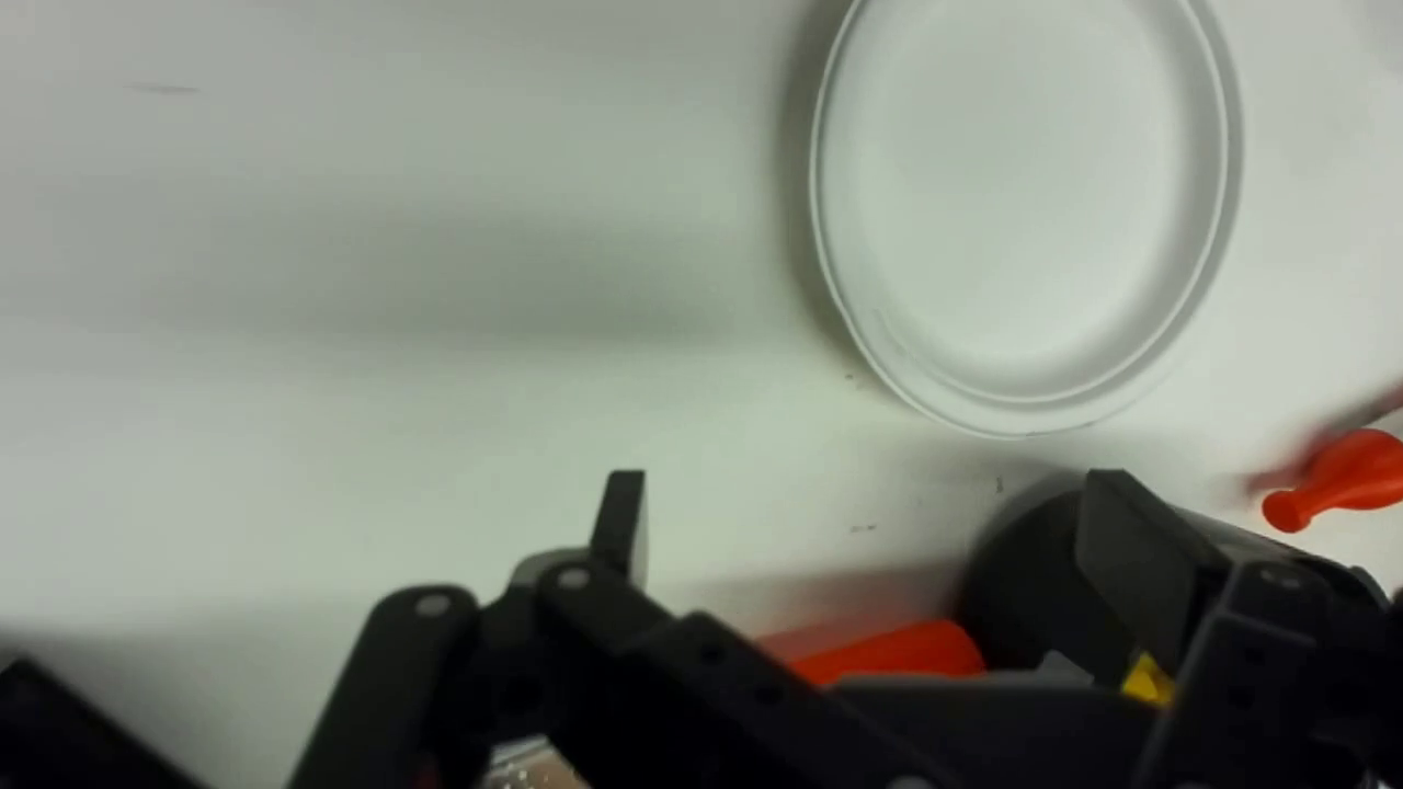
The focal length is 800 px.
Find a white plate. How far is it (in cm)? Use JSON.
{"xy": [1025, 168], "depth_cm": 27.7}
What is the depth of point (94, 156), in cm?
19.2
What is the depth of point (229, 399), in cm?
21.4
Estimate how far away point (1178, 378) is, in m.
0.319
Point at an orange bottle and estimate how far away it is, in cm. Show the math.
Location: (1356, 467)
Edges: (1326, 446), (1354, 508)
Span in the image = √((1354 - 1326)² + (508 - 446)²) = 68 px
Actual span ≈ 2.7 cm
Depth = focal length · actual span / span in the image = 800 · 2.7 / 68 = 31.8 cm
